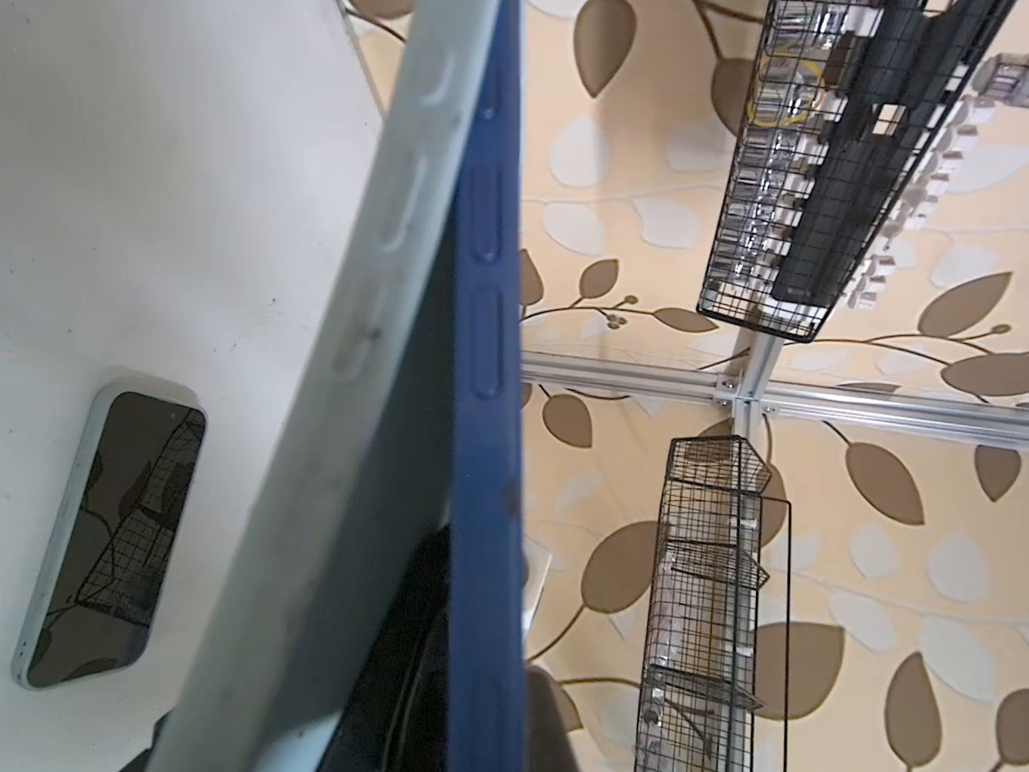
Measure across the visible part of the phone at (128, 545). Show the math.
Real size ≈ 7.0 cm
Opposite edges: (56, 523), (168, 558)
Size in pixels = √((168 - 56)² + (558 - 523)²) = 117 px
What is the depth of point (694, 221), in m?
0.603
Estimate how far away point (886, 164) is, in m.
0.318
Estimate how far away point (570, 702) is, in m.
0.695
